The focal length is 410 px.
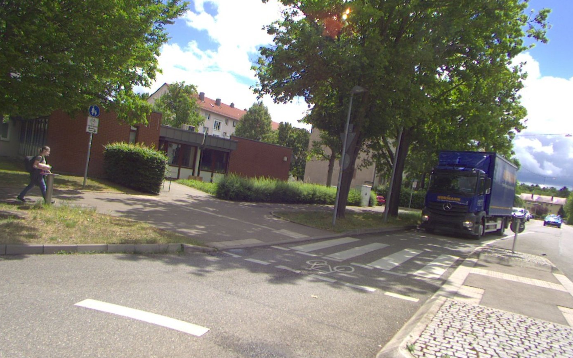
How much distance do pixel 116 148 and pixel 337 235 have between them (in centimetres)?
1098

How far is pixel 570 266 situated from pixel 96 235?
14.1m

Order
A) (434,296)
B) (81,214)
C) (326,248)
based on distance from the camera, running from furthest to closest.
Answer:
1. (326,248)
2. (81,214)
3. (434,296)

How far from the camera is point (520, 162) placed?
4842 centimetres

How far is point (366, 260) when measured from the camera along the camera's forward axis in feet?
32.3

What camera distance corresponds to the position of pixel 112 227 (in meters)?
8.66

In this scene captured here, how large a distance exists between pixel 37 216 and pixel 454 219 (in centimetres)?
1663

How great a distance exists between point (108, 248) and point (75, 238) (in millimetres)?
783

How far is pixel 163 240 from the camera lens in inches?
310

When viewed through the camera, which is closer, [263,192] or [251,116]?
[263,192]

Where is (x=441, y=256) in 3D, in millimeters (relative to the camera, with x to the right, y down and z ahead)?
(4495, 2183, 12206)

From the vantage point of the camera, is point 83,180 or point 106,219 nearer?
point 106,219

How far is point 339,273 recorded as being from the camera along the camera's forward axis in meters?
8.00

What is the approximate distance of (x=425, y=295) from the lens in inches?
279

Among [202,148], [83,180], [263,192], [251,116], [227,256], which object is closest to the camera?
[227,256]

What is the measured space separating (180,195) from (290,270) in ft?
38.3

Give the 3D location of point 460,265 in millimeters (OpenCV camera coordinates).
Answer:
(4457, 2158, 10747)

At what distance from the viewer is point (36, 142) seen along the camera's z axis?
73.2 ft

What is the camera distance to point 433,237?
1772cm

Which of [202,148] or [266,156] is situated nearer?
[202,148]

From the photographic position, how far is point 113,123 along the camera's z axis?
2018 cm

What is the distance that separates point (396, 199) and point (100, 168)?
640 inches

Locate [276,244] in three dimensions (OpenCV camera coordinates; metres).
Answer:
(-0.28, 1.64, 10.45)
